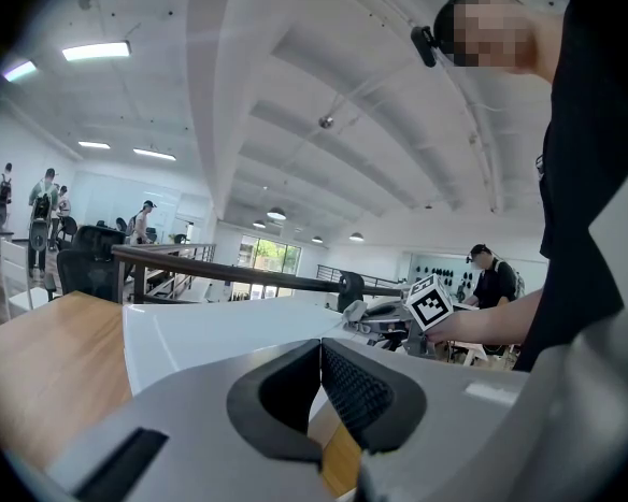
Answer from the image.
Question: Please report the distance between the lens and the surface at (328,227). Use metres. No need to be exact. Answer in a sentence.
Answer: The image puts the surface at (328,227) at a depth of 6.1 m.

Question: How far does the camera sit from the surface at (410,131), in metres? No need to be exact. Answer in a sentence.
Answer: From the look of it, the surface at (410,131) is 2.3 m from the camera.

Question: How far does the camera sit from the surface at (386,234), in metres? No need to be exact. Answer in a sentence.
Answer: Seen from the camera, the surface at (386,234) lies at a depth of 5.5 m.

Question: Need depth of the surface at (326,256) from the camera. Use metres. No need to be exact. Answer in a sentence.
Answer: From the look of it, the surface at (326,256) is 5.9 m from the camera.

Question: which one is more distant the surface at (211,220) or the surface at (189,133)
Answer in a sentence.
Answer: Out of the surface at (211,220) and the surface at (189,133), the one further from the camera is the surface at (211,220).

Question: In this image, is the surface at (281,120) over 5.5 m away from the camera?
Answer: no

Question: Could you tell me how far apart the surface at (189,133) and the surface at (386,234) really are, in metres? No need to be exact. Answer in a sentence.
Answer: The vector from the surface at (189,133) to the surface at (386,234) has a length of 6.7 m.

Question: Estimate the true distance between the surface at (281,120) and the surface at (326,256). Use metres. No need to be exact. Answer in a sentence.
Answer: The surface at (281,120) and the surface at (326,256) sit about 4.3 m from each other.

